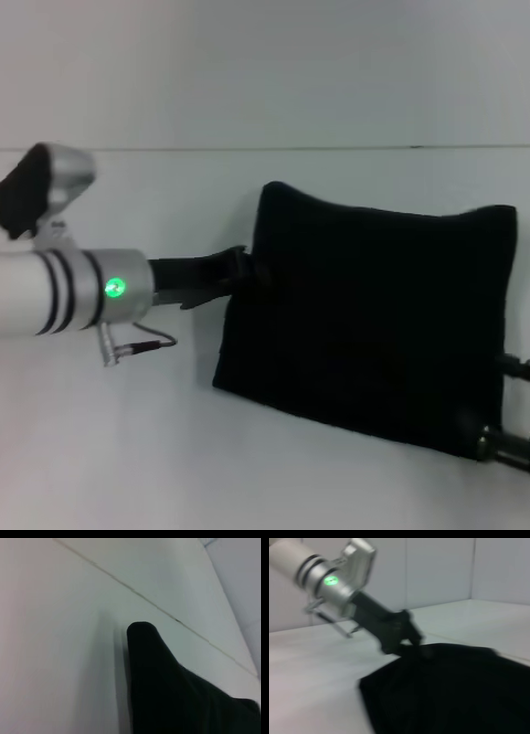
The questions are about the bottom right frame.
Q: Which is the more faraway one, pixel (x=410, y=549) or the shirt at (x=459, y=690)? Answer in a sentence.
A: Given pixel (x=410, y=549) and the shirt at (x=459, y=690), the farther one from the lens is pixel (x=410, y=549).
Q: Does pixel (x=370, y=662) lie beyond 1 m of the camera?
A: no
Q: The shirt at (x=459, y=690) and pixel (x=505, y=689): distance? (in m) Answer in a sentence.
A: Going straight from the shirt at (x=459, y=690) to pixel (x=505, y=689) covers 0.066 m.
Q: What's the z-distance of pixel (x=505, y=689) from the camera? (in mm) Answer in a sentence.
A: Along the camera's viewing axis, pixel (x=505, y=689) is 375 mm out.
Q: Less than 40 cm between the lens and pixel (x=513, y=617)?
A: no
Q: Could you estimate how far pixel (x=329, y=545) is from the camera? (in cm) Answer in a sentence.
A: The distance from the camera to pixel (x=329, y=545) is 80.1 cm.
